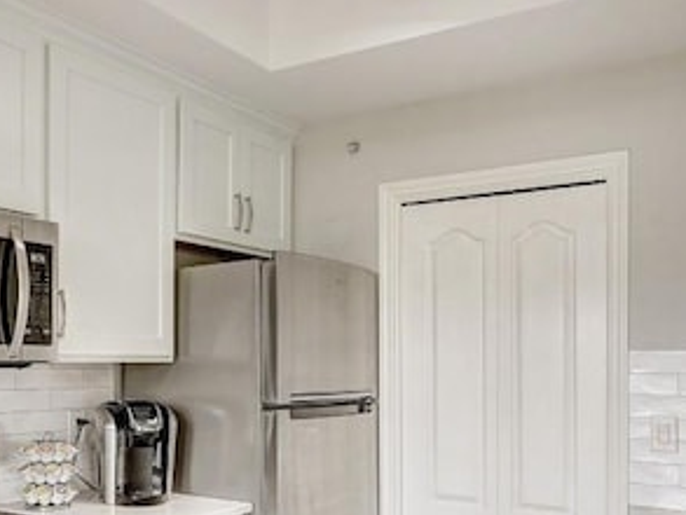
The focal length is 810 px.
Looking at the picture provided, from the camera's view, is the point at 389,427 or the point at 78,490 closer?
the point at 78,490

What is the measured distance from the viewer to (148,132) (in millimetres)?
2684

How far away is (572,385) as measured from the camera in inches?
114

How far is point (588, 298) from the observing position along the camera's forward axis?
114 inches

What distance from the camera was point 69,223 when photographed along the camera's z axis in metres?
2.35

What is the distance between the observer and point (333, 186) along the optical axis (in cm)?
343

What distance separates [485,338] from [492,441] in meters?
0.38

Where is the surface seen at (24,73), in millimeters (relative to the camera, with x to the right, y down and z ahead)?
(-894, -511, 2259)

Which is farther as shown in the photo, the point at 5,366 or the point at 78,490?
the point at 78,490

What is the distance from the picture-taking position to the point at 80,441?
262cm

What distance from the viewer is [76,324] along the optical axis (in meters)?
2.34

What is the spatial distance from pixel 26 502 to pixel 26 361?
0.52 meters

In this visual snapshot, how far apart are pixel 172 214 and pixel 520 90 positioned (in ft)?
4.43

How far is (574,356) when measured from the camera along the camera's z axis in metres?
2.90

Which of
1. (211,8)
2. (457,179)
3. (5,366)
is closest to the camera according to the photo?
(5,366)

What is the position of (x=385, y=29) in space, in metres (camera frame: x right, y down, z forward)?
(0.12, -0.71, 2.68)

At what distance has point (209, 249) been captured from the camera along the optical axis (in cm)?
319

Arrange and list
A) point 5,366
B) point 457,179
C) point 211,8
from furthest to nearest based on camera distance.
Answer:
point 457,179 > point 211,8 > point 5,366

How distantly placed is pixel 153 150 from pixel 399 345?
4.00ft

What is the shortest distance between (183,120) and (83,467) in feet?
4.10

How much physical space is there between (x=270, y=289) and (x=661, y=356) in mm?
1294

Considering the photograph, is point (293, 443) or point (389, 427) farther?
point (389, 427)

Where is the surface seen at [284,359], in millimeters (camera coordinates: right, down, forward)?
(-195, 337, 2623)
